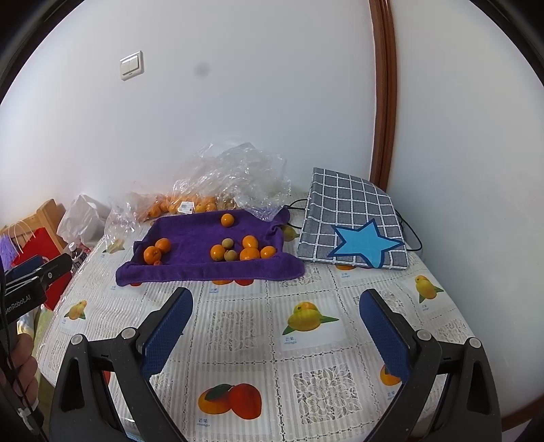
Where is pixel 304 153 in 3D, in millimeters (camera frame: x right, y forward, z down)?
(92, 653, -255)

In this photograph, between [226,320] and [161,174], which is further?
[161,174]

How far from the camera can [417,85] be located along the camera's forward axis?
369 millimetres

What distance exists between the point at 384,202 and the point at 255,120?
0.447m

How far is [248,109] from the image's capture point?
55.3 cm

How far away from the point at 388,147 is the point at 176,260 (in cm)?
71.0

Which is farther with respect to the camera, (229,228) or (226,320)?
(229,228)

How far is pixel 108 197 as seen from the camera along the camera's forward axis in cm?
65.2

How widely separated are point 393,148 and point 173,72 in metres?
0.749

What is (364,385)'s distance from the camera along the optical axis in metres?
0.204

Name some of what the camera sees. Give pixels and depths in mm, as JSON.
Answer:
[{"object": "purple towel", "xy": [197, 238], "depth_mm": 496}, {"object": "blue star", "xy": [354, 228], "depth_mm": 468}]

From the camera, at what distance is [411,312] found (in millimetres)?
284

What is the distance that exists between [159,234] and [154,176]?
0.275 meters

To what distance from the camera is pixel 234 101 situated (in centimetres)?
53.3

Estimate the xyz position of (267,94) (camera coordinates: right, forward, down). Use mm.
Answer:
(-26, 530, -410)

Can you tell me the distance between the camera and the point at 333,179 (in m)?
0.576

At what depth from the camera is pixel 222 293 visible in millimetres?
359
